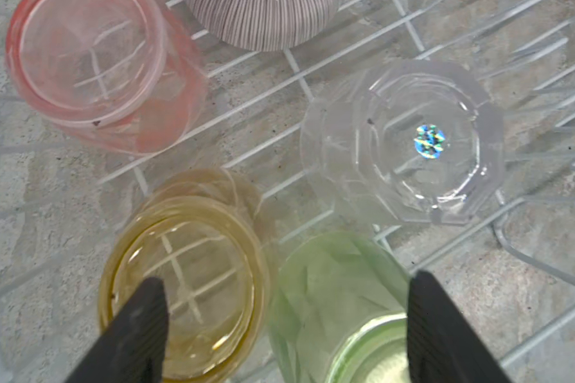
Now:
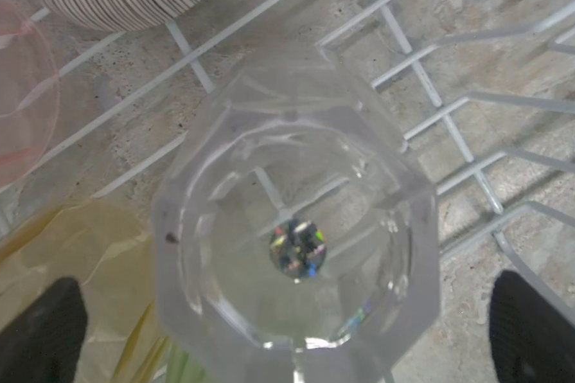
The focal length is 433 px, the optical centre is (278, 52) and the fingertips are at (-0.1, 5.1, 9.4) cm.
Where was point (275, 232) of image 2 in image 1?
[416, 132]
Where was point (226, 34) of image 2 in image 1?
[316, 67]
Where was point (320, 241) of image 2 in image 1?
[441, 138]
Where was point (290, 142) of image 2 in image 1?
[424, 84]
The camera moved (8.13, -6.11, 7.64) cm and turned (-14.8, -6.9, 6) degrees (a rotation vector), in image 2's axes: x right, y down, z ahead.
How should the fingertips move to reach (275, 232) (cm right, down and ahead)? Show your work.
Match in image 1: (416, 132)
Lens distortion: small
Without the rotation = (416, 132) rotated by (14.8, 6.9, -6) degrees = (477, 2)
Shift in y = 2 - 232 = -230 px
Pixels from centre = 2 - 52 = -50 px
Depth = (focal length * move down - pixels from centre * move ahead) / shift = (433 * (-6.11) - (-50) * 7.64) / (-230) = (-2645.63 - (-382)) / (-230) = -2263.63 / (-230) = 9.8 cm
Right of the camera ~ -0.1 cm
Down from the camera ~ 3.8 cm
Offset = (right, down, depth) - fingertips = (-0.1, 3.8, 9.8) - (-0.1, 5.1, 9.4) = (0.0, -1.3, 0.4) cm
Between the fingers? maybe
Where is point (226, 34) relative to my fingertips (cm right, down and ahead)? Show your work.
Match in image 1: (316, 67)
Lens distortion: small
Without the rotation = (316, 67) rotated by (14.8, 6.9, -6) degrees = (367, -54)
Shift in x = 367 - 226 = 141 px
Pixels from centre = 367 - 278 = 89 px
Depth = (focal length * move right - pixels from centre * move ahead) / shift = (433 * 8.13 - 89 * 7.64) / 141 = (3520.29 - 679.96) / 141 = 2840.33 / 141 = 20.1 cm
Right of the camera = (x - centre x) * depth / focal length = (226 - 278) * 20.1 / 433 = -2.4 cm
Down from the camera = (y - centre y) * depth / focal length = (34 - 52) * 20.1 / 433 = -0.8 cm
Offset = (right, down, depth) - fingertips = (-2.4, -0.8, 20.1) - (-0.1, 5.1, 9.4) = (-2.3, -5.9, 10.7) cm
Between the fingers? no
